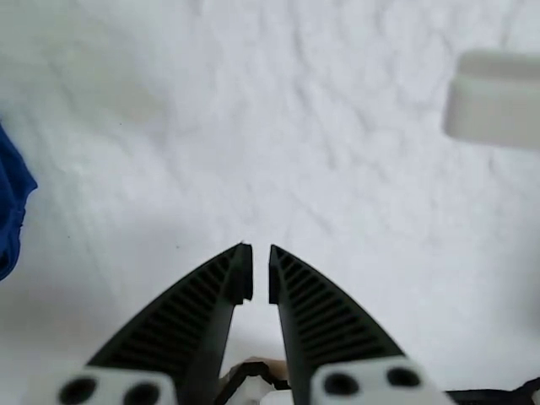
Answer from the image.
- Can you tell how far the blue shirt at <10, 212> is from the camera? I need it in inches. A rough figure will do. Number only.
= 7
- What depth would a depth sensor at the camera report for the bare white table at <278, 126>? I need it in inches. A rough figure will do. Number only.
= 6
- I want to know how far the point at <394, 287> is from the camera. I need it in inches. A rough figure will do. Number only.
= 9
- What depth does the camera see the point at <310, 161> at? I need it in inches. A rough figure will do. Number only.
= 7
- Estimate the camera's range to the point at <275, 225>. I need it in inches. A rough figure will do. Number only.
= 8
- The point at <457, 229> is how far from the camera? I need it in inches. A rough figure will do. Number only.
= 8
